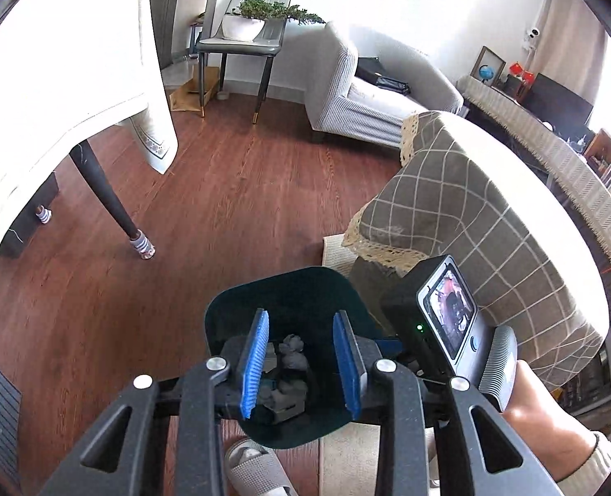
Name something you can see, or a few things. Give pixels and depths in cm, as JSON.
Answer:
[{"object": "cover", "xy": [467, 211], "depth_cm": 23.8}]

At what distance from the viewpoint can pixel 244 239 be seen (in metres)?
0.735

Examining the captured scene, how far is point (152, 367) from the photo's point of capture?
0.451 metres

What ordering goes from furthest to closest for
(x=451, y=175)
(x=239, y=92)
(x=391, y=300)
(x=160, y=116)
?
(x=239, y=92) → (x=160, y=116) → (x=451, y=175) → (x=391, y=300)

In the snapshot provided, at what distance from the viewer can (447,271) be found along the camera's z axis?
0.166m

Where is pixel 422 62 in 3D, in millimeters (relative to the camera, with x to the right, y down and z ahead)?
(672, -1062, 1035)

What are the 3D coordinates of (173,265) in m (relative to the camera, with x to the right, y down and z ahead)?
(-0.362, 0.046, 0.623)

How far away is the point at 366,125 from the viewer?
3.454 ft

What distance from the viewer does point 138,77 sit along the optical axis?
0.242m

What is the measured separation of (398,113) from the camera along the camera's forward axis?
997 mm

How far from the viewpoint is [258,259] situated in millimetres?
704

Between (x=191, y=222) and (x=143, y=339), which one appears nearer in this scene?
(x=143, y=339)

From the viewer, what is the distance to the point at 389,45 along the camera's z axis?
3.582ft

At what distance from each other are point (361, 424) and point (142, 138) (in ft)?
2.498

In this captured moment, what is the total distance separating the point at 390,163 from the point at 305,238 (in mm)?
789

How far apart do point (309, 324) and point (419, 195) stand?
0.339 m

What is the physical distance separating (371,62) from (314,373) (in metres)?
1.524

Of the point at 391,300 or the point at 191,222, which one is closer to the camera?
the point at 391,300
